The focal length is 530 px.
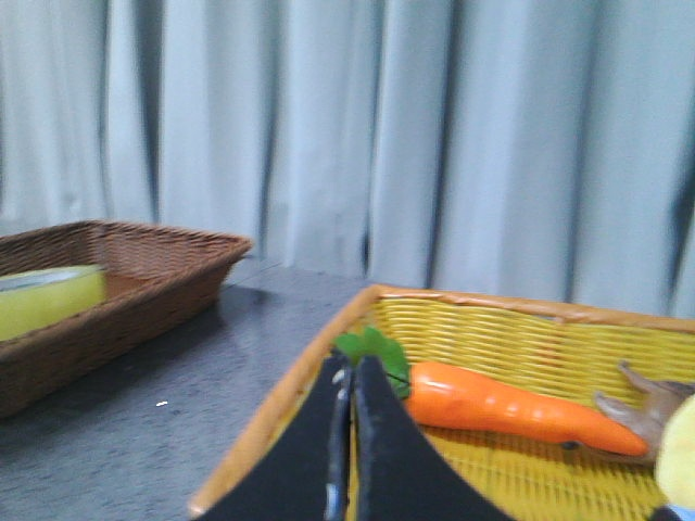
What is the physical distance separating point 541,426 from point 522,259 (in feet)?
0.98

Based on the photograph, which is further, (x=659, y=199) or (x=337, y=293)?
(x=337, y=293)

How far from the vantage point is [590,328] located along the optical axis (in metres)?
0.40

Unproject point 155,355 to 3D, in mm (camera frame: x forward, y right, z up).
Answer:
(456, -167, -91)

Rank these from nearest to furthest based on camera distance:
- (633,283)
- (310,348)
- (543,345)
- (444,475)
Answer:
(444,475) < (310,348) < (543,345) < (633,283)

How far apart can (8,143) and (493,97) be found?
790mm

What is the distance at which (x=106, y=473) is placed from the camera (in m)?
0.31

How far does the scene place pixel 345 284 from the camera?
0.67m

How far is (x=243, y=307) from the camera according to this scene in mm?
575

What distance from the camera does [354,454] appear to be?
3.86 inches

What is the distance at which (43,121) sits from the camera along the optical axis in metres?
0.85

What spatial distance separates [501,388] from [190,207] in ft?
1.87

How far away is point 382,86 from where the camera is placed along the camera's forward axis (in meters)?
0.61

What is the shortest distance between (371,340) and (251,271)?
373 millimetres

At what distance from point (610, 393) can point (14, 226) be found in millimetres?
921

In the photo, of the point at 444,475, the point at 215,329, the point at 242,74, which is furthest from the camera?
the point at 242,74

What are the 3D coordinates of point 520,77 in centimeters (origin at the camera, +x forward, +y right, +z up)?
(53.3, 16.8, 17.1)

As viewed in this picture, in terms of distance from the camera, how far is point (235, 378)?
16.71 inches

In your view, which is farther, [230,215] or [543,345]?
[230,215]

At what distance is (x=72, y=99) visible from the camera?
2.611 ft

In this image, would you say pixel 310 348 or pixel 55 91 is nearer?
pixel 310 348

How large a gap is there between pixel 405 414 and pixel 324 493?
2.4 centimetres

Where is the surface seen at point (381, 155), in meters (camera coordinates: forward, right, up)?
(0.626, 0.035, 0.110)
